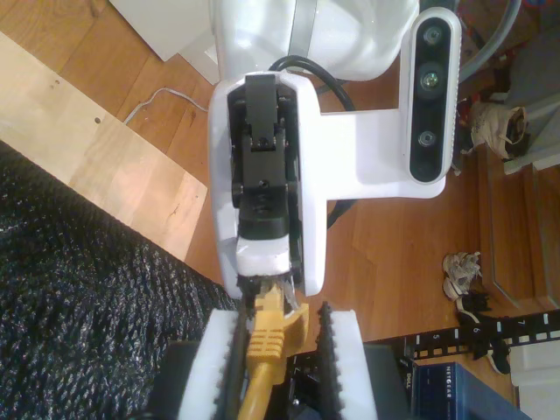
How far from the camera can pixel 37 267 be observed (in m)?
0.46

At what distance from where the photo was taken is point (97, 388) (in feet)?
1.57

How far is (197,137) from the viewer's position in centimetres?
203.9

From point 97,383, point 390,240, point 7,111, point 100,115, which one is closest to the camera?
point 97,383

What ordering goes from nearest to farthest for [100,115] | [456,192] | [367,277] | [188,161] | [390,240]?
[100,115]
[188,161]
[367,277]
[390,240]
[456,192]

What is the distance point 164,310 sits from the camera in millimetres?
549

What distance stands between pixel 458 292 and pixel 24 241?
3075 millimetres

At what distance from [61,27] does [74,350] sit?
150.8cm

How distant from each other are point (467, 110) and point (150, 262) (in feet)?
14.17

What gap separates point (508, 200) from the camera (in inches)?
153.46

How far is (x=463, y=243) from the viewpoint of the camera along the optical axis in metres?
3.54

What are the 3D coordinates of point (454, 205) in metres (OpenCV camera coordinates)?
(1.132, -0.021, 3.605)

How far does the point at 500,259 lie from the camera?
3.54m

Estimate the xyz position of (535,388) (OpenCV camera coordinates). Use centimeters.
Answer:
(165.8, 119.7, 357.0)

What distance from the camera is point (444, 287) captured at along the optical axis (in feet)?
10.44

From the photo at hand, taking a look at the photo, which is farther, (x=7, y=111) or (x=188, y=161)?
(x=188, y=161)

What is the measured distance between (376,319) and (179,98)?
1364mm

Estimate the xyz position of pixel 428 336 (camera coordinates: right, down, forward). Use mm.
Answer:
(152, 138, 575)

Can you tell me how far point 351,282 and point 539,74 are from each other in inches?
101.09

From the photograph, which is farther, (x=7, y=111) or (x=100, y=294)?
(x=7, y=111)

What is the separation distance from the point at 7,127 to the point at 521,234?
384.2cm

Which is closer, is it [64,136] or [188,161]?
[64,136]

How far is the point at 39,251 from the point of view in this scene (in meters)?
0.47
